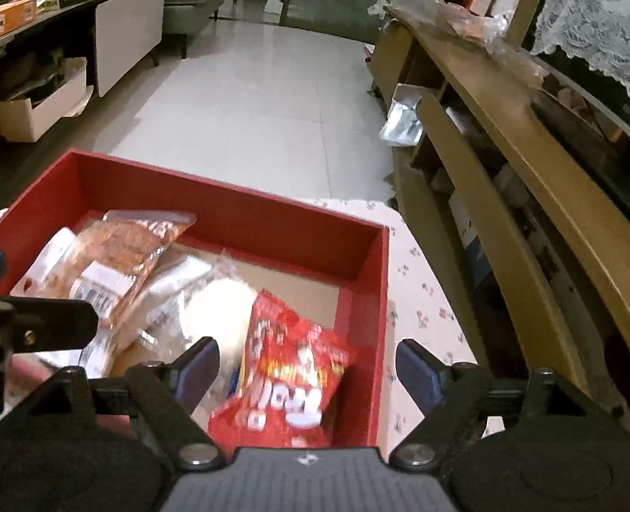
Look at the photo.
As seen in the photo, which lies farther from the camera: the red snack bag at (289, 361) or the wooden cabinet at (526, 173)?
wooden cabinet

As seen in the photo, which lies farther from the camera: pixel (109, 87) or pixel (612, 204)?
pixel (109, 87)

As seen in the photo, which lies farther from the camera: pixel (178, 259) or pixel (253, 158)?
pixel (253, 158)

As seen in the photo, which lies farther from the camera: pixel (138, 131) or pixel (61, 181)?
pixel (138, 131)

